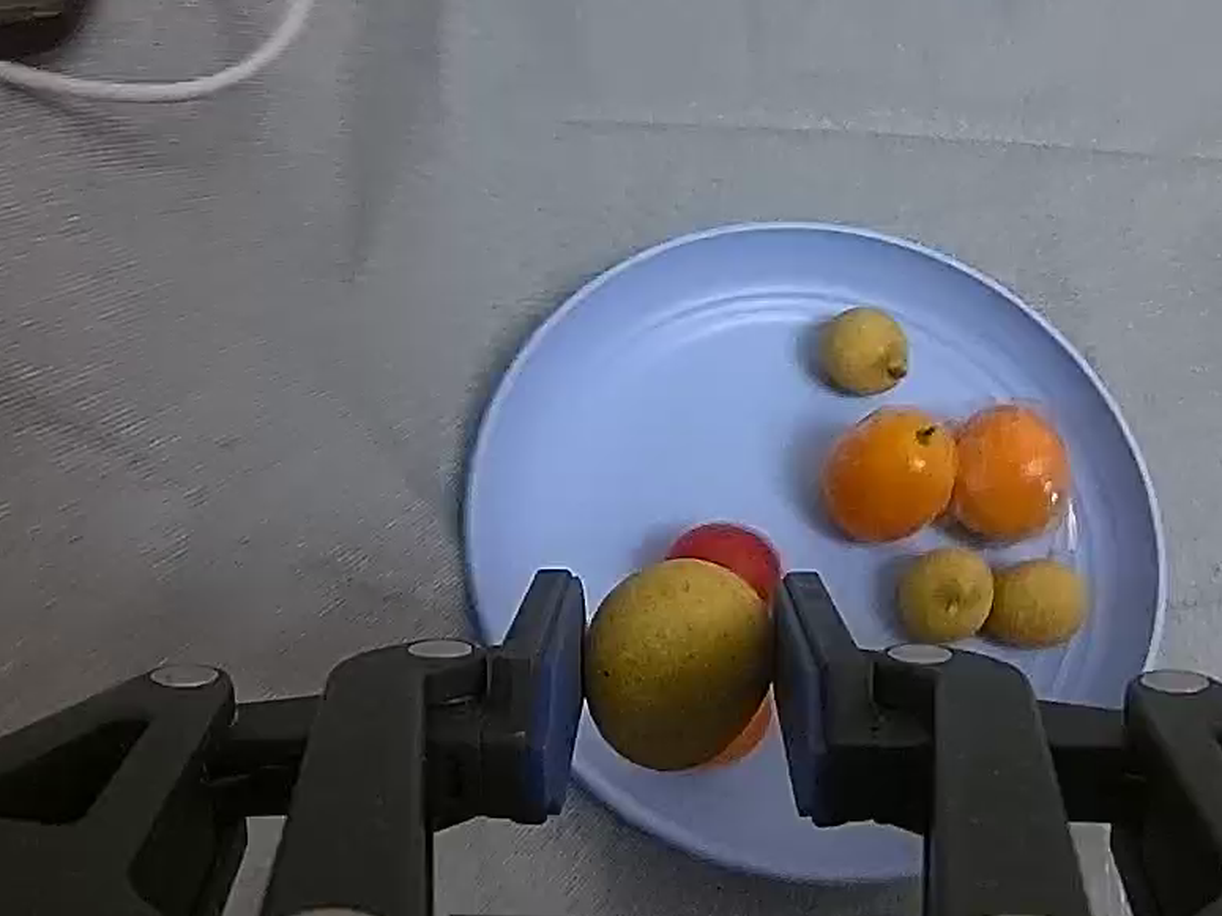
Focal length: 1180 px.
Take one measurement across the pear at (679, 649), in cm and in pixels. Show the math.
Actual span ≈ 2.6 cm
Endpoints: (679, 560), (679, 771)
Span in pixels = 771 - 560 = 211 px
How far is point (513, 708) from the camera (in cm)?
10.4
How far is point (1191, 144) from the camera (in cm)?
45.1
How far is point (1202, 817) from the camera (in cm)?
7.2
